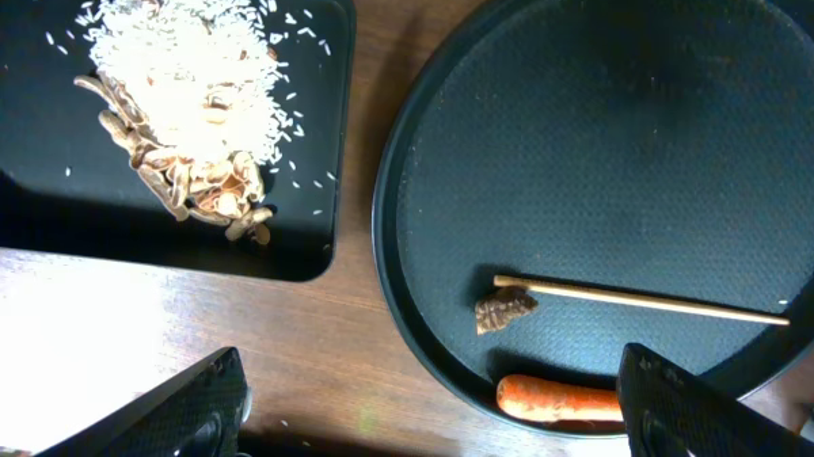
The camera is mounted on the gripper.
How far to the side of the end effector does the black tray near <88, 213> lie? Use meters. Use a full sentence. The side offset from the fingertips to the black tray near <88, 213> works out to 0.24 m to the left.
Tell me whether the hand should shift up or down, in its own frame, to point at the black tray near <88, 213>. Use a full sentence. In the gripper frame, the vertical direction toward the black tray near <88, 213> is down.
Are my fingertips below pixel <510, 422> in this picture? No.
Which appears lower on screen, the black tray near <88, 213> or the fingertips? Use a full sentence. In the image, the fingertips appear lower than the black tray near <88, 213>.
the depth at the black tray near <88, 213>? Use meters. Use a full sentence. The range from the camera to the black tray near <88, 213> is 0.31 m.
